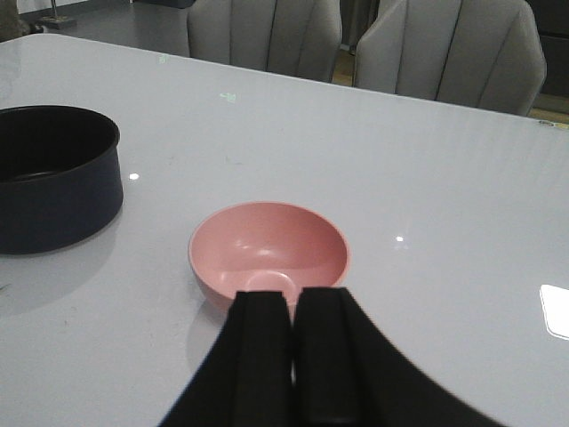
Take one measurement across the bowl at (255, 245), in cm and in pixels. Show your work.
Physical size ≈ 13.0 cm
Edges: (188, 257), (348, 257)
Apparent size = 348 − 188 = 160 px
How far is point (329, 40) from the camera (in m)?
1.222
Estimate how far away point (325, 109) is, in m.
0.776
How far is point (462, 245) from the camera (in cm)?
48.0
